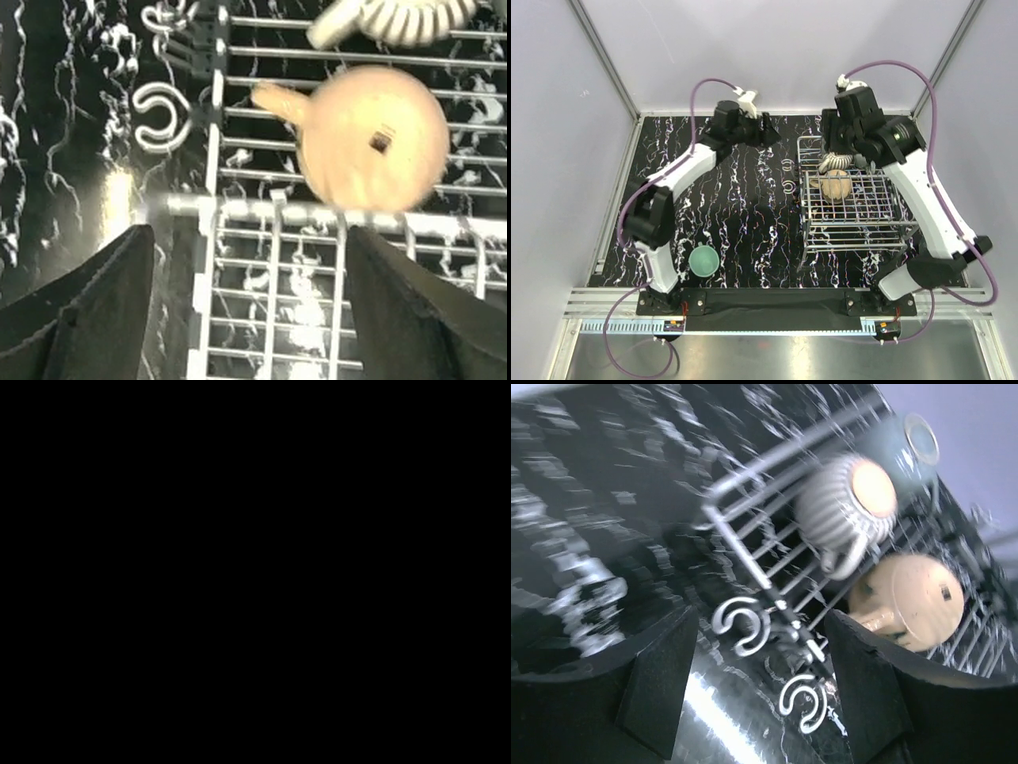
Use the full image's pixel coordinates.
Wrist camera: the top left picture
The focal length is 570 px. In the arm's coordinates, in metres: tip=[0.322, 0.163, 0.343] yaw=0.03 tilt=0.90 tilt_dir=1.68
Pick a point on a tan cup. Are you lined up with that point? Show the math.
Tan cup: at (376, 137)
Going straight down, the gripper lands at: (295, 197)
Error right in the picture ≈ 0.054 m
Error up in the picture ≈ 0.040 m
Picture right, in the arm's axes = (cos(yaw), sin(yaw)) = (cos(0.03), sin(0.03)) = (1.000, 0.030)
Picture up, in the arm's axes = (-sin(yaw), cos(yaw)) = (-0.030, 1.000)
Move = error right × picture right + error up × picture up = 0.054 × (1.000, 0.030) + 0.040 × (-0.030, 1.000) = (0.053, 0.042) m
New position = tip + move = (0.322, 0.163) + (0.053, 0.042) = (0.375, 0.205) m
Length of the move = √(0.053² + 0.042²) = 0.068 m
Lined up (within 0.02 m)? 0.068 ≥ 0.02, so no
